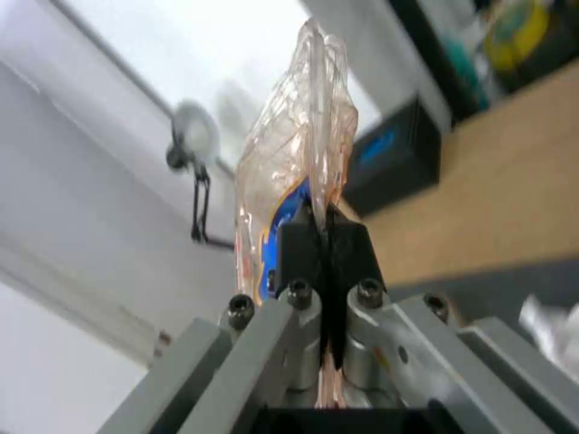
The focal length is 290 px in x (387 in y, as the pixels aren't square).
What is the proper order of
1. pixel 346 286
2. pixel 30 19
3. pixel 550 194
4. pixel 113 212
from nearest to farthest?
pixel 346 286, pixel 550 194, pixel 30 19, pixel 113 212

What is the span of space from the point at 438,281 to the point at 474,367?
46.5 cm

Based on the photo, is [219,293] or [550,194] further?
[219,293]

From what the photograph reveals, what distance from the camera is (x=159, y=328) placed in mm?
1094

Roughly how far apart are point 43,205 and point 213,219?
55.9 cm

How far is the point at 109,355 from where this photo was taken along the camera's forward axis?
960 millimetres

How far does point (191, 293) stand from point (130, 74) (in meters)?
0.663

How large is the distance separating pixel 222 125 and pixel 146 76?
0.839 ft

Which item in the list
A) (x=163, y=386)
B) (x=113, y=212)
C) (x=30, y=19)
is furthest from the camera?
(x=113, y=212)

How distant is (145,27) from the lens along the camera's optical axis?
2.508 ft

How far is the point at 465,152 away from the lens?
21.98 inches

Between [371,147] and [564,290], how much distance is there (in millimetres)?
378

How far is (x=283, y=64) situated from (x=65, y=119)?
0.937 metres

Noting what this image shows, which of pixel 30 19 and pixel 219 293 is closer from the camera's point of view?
pixel 30 19

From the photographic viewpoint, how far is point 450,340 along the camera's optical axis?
0.228 ft

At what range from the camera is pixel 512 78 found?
76.0cm

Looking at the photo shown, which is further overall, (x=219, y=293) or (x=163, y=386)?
(x=219, y=293)

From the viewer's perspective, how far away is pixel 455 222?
0.505 metres

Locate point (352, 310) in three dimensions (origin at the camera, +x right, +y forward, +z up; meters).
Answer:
(0.019, 0.089, -0.021)

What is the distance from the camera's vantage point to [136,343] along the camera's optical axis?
3.368ft

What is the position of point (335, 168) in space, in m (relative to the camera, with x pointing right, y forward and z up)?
(0.019, 0.129, 0.016)

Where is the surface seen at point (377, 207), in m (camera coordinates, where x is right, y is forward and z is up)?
(0.196, 0.664, 0.018)

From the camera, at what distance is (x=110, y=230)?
1.100m
